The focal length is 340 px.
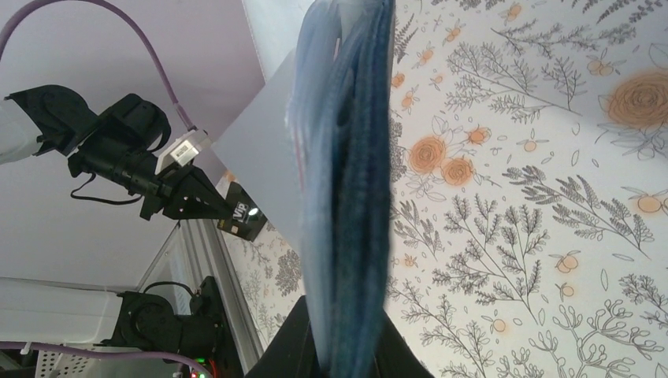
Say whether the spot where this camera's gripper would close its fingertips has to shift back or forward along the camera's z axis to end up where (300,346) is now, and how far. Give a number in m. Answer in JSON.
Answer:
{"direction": "back", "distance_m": 0.030}

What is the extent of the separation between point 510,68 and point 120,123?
0.480m

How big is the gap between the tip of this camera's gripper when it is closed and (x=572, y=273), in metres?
0.221

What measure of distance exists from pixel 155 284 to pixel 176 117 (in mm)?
346

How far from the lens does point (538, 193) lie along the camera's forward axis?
269 millimetres

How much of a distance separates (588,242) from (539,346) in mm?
81

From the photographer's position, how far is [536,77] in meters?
0.297

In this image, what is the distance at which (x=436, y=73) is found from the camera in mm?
376

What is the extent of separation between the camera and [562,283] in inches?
9.48

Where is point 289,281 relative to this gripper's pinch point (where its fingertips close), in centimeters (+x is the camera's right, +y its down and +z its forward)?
(-6.1, 8.2, 34.2)

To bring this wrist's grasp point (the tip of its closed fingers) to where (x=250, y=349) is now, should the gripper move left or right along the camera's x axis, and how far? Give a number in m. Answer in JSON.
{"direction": "left", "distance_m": 0.115}

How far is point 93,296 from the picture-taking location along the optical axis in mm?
392

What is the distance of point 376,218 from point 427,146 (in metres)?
0.303

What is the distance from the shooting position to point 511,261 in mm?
268

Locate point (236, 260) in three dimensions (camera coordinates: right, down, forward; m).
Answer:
(-0.157, 0.108, 0.536)

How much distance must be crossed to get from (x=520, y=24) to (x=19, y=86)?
644mm

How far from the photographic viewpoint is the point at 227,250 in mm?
568

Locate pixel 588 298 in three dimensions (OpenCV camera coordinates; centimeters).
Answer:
(17.3, 7.2, 22.9)

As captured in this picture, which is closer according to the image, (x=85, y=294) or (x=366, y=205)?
(x=366, y=205)

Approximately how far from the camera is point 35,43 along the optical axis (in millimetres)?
457

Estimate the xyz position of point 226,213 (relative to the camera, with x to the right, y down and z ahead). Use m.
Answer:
(-0.155, 0.031, 0.482)

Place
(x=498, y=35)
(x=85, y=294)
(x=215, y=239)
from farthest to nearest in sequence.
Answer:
(x=215, y=239) > (x=85, y=294) > (x=498, y=35)

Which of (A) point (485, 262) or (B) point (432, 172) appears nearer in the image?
(A) point (485, 262)

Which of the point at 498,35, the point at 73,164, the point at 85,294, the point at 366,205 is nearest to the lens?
the point at 366,205

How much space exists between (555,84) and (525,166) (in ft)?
0.246

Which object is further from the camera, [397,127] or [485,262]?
[397,127]

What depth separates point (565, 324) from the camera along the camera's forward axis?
0.233 m
